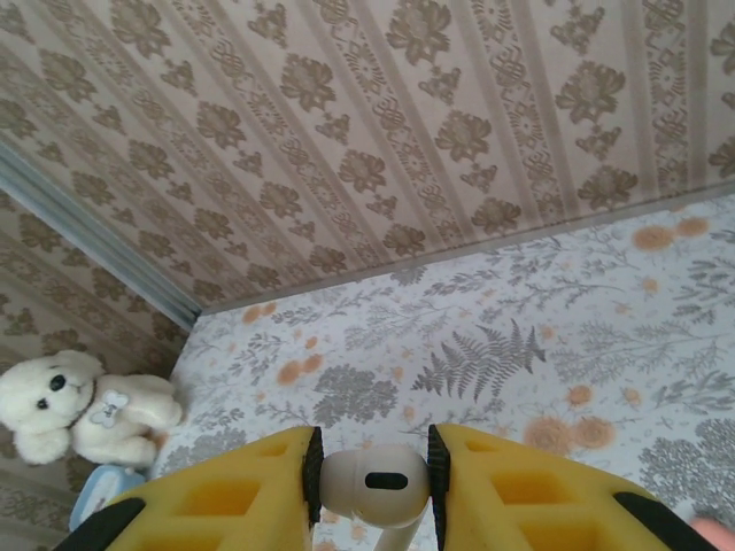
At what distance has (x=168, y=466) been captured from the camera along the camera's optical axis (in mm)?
649

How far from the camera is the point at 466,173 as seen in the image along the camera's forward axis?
58.1 centimetres

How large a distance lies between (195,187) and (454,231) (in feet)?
1.291

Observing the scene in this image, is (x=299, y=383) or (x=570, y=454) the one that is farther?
(x=299, y=383)

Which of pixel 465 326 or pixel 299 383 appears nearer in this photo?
pixel 465 326

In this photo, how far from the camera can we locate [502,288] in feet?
1.862

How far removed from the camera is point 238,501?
0.072 m

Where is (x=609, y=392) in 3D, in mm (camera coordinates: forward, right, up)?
(428, 229, -112)

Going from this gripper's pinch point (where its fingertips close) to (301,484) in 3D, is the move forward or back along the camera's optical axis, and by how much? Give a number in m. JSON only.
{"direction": "back", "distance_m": 0.022}

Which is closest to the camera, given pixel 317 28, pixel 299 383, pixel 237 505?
pixel 237 505

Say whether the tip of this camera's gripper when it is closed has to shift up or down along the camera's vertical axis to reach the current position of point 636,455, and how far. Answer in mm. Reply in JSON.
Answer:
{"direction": "down", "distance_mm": 120}

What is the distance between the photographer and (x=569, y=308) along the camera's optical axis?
50.6cm

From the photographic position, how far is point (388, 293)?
2.173ft

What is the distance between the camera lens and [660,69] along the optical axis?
0.449 metres

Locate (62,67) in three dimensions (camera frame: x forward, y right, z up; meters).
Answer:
(0.553, -0.384, 0.259)

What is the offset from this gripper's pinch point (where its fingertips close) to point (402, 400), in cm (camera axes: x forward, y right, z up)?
(44.0, 3.6, -11.3)

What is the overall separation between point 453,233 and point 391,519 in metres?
0.603

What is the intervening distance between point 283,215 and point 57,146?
1.124 ft

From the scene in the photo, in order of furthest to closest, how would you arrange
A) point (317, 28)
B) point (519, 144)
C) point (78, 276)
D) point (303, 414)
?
point (78, 276)
point (303, 414)
point (519, 144)
point (317, 28)

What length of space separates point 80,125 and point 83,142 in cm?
3.1

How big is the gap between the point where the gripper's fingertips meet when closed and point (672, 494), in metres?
0.383

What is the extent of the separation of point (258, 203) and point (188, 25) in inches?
10.05

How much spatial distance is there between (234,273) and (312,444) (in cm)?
77.9

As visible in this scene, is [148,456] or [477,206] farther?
[148,456]

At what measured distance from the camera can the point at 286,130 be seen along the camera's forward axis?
1.884 ft

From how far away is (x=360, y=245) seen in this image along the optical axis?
71.4 cm

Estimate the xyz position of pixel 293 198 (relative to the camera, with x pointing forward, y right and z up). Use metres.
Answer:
(0.661, -0.114, 0.114)
